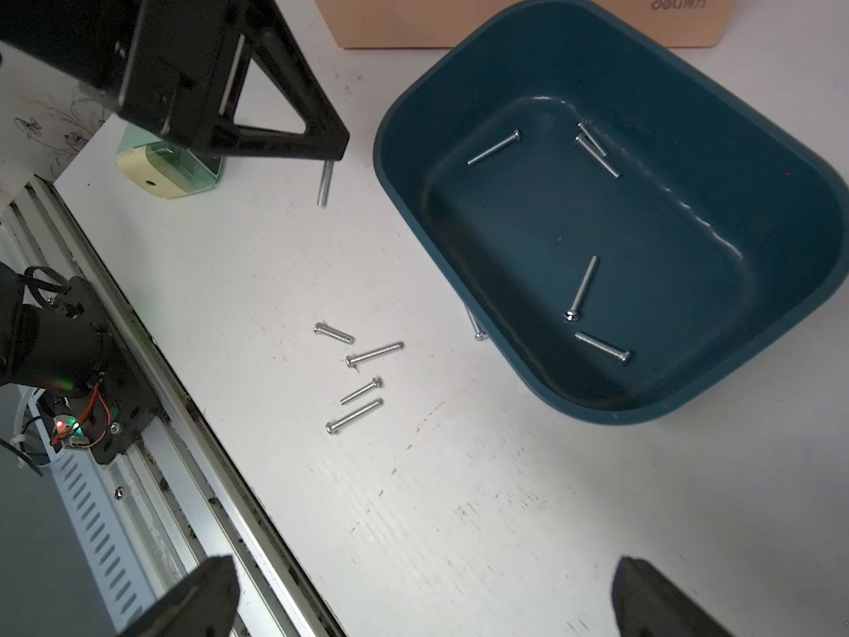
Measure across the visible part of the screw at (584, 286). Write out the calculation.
Physical span ≈ 4.5 cm
Endpoints: (569, 321), (597, 258)
Span in the image = sqrt((597 - 569)^2 + (321 - 258)^2) = 69 px
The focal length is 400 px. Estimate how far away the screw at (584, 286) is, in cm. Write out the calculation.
Depth = focal length * physical span / span in the image = 400 * 4.5 / 69 = 26.1 cm
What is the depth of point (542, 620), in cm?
22.6
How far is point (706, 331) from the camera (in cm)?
23.7
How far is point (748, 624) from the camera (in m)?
0.20
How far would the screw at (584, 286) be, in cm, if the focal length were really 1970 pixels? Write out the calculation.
Depth = focal length * physical span / span in the image = 1970 * 4.5 / 69 = 128.5 cm
